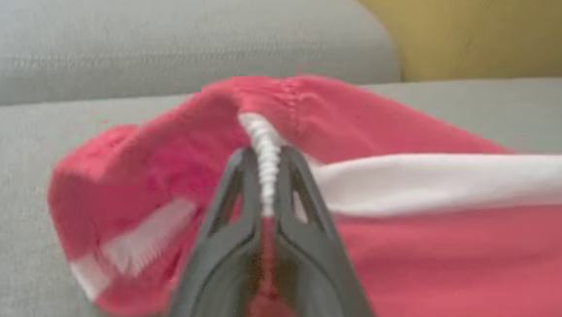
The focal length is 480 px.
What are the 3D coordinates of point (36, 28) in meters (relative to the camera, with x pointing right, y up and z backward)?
(-0.259, 0.137, -0.488)

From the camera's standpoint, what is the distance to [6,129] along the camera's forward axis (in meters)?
0.32

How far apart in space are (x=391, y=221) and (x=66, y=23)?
48.2 centimetres

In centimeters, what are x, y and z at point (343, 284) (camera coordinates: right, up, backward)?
(0.9, -1.9, -7.4)

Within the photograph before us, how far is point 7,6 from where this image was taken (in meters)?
0.52

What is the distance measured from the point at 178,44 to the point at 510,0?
0.42 metres

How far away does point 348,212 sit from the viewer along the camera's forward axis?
0.12m

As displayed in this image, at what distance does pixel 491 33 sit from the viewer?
0.64 m

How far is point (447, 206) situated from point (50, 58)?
461mm

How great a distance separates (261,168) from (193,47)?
0.47 meters

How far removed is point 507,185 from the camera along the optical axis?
129 mm

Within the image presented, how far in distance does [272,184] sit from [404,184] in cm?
4.7

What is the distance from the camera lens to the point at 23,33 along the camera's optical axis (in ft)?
1.58

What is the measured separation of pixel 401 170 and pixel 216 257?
6.7 cm

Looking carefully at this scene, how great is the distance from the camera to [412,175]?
5.02 inches

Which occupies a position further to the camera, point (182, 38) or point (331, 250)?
point (182, 38)

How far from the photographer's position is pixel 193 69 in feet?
1.76

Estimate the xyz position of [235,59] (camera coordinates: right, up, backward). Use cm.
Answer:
(-5.4, 11.7, -55.5)

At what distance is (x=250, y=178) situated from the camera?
9.6 cm
